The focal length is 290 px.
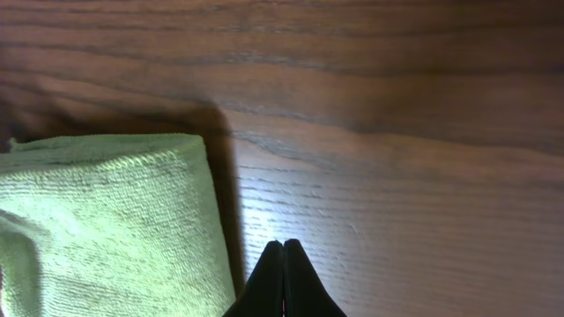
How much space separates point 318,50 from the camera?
13.1cm

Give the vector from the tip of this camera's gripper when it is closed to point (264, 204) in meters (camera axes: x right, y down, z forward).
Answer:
(-0.008, -0.009, 0.063)

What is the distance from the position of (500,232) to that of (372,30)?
0.356ft

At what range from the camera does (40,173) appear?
0.139m

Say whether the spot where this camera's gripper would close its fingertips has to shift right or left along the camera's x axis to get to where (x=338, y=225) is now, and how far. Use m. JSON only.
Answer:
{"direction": "right", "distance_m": 0.031}

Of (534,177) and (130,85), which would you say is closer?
(534,177)

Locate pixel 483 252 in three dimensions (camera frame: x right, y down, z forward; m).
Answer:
(0.097, 0.045, 0.134)

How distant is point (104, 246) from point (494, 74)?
20.2 centimetres

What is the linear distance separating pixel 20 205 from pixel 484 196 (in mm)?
230

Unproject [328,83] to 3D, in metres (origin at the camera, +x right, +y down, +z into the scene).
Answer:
(0.023, -0.035, 0.133)

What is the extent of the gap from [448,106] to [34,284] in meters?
0.249

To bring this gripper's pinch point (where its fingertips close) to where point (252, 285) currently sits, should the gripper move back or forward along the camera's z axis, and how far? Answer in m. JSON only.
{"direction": "back", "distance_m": 0.031}

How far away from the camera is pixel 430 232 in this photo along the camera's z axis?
0.138 metres

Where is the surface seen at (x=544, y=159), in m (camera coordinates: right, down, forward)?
(0.111, 0.001, 0.119)

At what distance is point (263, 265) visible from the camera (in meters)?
0.075

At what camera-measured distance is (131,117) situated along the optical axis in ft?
0.544

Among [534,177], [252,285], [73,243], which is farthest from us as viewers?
[73,243]

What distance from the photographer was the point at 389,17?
0.120 meters

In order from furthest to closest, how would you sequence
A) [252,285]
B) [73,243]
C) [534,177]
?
[73,243]
[534,177]
[252,285]

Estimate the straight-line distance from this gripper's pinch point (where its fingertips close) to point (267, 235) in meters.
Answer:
0.068

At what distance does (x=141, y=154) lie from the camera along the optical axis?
5.13 inches

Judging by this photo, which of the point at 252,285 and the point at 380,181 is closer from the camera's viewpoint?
the point at 252,285

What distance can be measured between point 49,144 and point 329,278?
0.179m

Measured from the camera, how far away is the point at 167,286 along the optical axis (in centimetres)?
15.2

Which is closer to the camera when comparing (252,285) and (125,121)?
(252,285)

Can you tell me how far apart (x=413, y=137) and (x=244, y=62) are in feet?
0.288

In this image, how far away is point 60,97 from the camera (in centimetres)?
17.6
